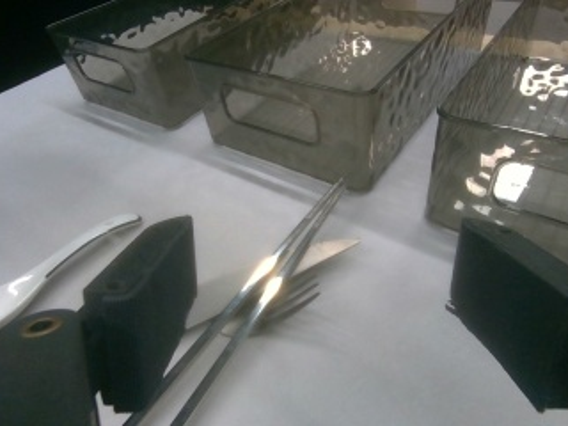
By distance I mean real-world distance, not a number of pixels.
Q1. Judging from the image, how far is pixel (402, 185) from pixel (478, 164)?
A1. 3.1 inches.

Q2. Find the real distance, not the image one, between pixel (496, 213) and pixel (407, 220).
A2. 2.1 inches.

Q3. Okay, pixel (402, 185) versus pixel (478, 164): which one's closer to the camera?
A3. Pixel (478, 164).

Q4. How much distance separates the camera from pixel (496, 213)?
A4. 8.0 inches.

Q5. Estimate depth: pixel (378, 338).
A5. 7.6 inches.

